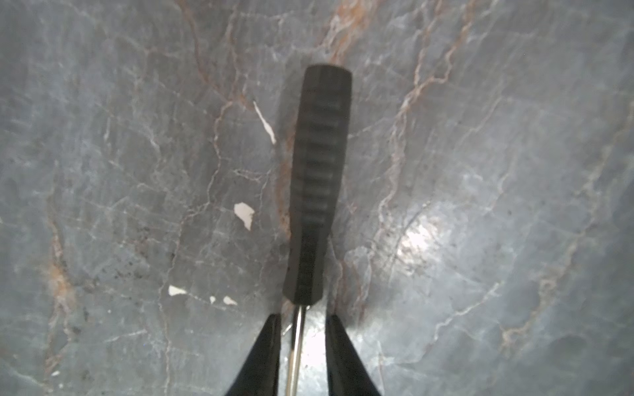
How far from the camera would you say the spot at pixel 144,43 is? Reply in plain English. Answer: In camera coordinates, the spot at pixel 144,43 has a depth of 7.9 centimetres.
Depth estimate for the spot at pixel 170,318, please. Reply in plain English. Answer: From the lens, the spot at pixel 170,318 is about 10.2 centimetres away.
how far away is the spot at pixel 182,280 from the spot at pixel 498,55
Reply in plain English. Answer: The distance separating the spot at pixel 498,55 and the spot at pixel 182,280 is roughly 14.2 centimetres.
Please report the distance between the lens and the spot at pixel 182,280. Reply in plain English. Answer: From the viewpoint of this photo, the spot at pixel 182,280 is 9.7 centimetres away.
How far off is the spot at pixel 342,244 from whoever took this picture? Reply in plain English. Answer: The camera sees the spot at pixel 342,244 at a depth of 8.8 centimetres.
Compute the depth of the spot at pixel 48,88 in camera coordinates. Reply in plain English. Answer: The spot at pixel 48,88 sits 8.5 centimetres from the camera.
Depth of the spot at pixel 498,55 from the viewer? Reply in plain English. Answer: The camera sees the spot at pixel 498,55 at a depth of 7.2 centimetres.
